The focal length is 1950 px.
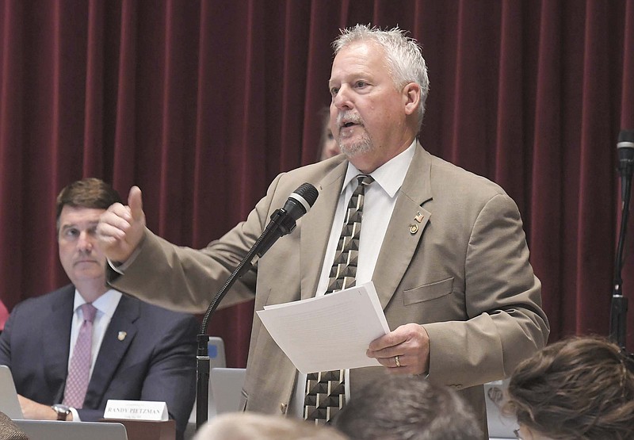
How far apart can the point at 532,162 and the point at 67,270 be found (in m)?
2.04

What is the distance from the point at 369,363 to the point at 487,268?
50 cm

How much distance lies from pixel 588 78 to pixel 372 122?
3341mm

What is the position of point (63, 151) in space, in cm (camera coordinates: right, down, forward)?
(-118, -32, 903)

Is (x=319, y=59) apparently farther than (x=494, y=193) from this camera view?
Yes

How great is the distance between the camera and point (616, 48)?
319 inches

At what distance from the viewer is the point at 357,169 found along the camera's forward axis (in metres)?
4.96

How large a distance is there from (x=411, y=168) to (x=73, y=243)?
3.03m

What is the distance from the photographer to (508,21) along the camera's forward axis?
321 inches

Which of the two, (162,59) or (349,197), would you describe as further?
(162,59)

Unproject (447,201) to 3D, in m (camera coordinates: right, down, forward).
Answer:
(0.31, -0.04, 4.67)

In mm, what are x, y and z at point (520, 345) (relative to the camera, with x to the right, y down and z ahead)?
(451, 278, 4316)

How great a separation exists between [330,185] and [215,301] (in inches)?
41.1

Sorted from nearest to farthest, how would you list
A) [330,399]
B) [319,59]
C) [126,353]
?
[330,399] → [126,353] → [319,59]

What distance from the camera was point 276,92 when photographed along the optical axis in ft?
28.9

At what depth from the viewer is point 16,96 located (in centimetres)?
901

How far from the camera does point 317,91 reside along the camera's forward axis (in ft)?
28.1

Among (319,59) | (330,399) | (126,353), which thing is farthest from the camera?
(319,59)

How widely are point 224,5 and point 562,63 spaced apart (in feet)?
5.30

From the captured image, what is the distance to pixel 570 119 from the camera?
8172 millimetres

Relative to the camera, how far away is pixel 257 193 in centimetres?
877

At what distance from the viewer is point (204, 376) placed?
155 inches

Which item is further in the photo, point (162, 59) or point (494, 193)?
point (162, 59)
